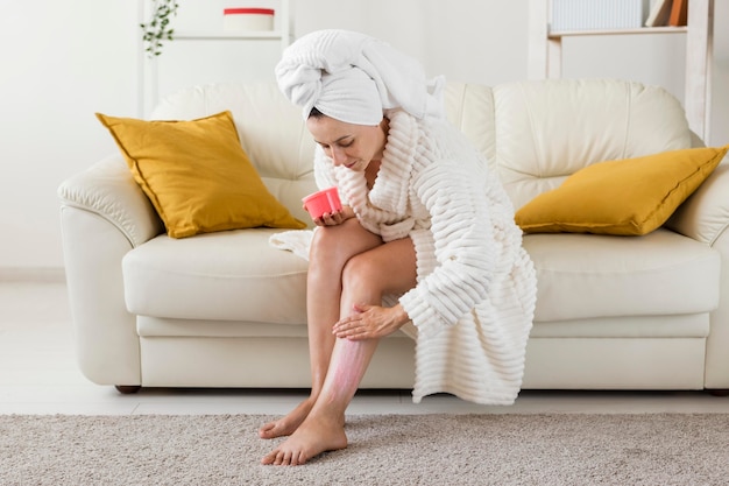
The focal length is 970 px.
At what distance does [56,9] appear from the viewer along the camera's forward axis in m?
4.11

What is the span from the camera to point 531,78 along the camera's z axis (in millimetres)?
3705

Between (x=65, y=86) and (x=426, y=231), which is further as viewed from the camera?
(x=65, y=86)

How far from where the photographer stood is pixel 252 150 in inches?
116

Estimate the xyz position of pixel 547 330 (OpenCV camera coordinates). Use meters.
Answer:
(0.44, 0.21, 2.35)

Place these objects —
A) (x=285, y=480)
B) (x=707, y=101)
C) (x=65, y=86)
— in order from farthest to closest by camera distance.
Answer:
(x=65, y=86)
(x=707, y=101)
(x=285, y=480)

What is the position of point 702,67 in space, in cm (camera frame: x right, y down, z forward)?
(121, -63, 349)

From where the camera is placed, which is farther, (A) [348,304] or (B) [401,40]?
(B) [401,40]

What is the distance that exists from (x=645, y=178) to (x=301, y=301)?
0.95m

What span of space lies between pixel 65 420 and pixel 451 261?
97 centimetres

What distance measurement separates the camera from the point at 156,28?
13.1 ft

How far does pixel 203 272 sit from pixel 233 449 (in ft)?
1.55

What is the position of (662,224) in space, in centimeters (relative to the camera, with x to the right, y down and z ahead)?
(78, -5, 256)

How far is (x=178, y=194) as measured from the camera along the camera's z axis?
2562 mm

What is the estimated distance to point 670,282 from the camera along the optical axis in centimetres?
231

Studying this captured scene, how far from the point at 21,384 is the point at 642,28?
249cm

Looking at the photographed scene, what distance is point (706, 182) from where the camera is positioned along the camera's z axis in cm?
254

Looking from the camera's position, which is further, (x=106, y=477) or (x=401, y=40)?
(x=401, y=40)

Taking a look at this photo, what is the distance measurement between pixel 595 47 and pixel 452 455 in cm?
256

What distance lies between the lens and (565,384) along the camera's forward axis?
2.39m

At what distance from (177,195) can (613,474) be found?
1.32 metres

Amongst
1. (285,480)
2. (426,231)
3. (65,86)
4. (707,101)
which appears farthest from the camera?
(65,86)

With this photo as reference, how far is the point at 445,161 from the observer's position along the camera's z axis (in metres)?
2.05
